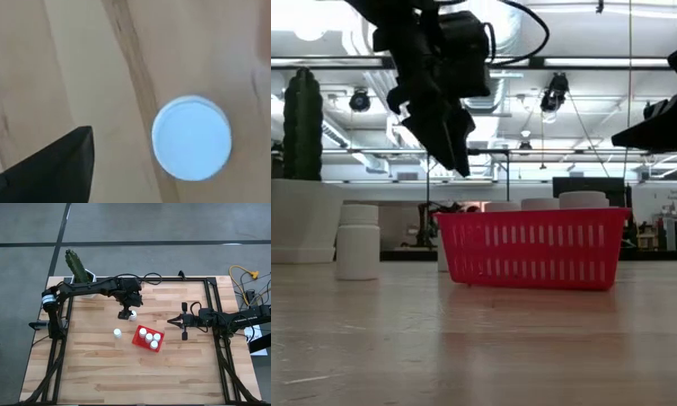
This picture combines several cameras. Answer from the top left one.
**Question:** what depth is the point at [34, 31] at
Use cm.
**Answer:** I'd estimate 24.3 cm.

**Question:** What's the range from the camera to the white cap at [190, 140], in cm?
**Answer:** The depth is 16.2 cm.

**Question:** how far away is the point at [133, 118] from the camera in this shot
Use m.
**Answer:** Maybe 0.237 m.

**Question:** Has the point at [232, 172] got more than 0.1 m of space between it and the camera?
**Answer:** Yes.

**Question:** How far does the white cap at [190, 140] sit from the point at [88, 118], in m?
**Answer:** About 0.096 m apart.

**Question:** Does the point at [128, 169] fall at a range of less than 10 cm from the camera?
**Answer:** No.

